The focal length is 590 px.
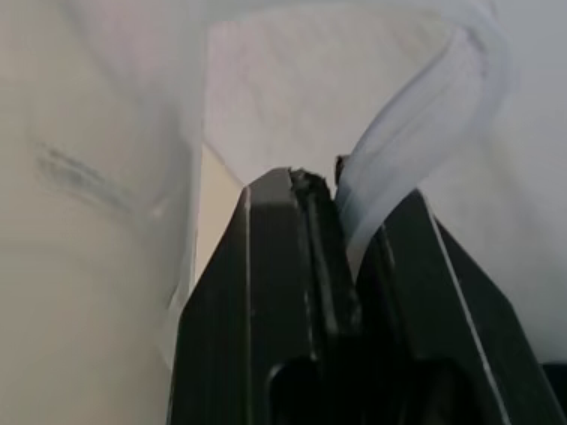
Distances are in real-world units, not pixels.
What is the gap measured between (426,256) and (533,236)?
60.3 centimetres

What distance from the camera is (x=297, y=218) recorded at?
0.229 feet

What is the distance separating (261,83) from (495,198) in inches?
10.49

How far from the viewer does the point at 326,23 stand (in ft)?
1.787

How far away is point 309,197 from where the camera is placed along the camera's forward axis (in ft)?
0.242

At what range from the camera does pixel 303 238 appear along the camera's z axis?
0.068 meters

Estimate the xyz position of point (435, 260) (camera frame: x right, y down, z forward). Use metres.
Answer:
(0.016, 0.005, 0.065)

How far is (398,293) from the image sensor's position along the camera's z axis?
0.063 m

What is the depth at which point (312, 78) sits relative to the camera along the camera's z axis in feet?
1.877

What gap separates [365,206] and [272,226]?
0.011 meters

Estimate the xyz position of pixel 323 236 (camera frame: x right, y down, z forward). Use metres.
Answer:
(0.004, 0.003, 0.069)

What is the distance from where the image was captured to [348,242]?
69 mm

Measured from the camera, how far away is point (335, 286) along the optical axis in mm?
65

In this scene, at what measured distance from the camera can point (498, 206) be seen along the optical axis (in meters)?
0.617

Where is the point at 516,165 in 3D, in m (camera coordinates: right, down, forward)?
(0.221, -0.045, 0.569)
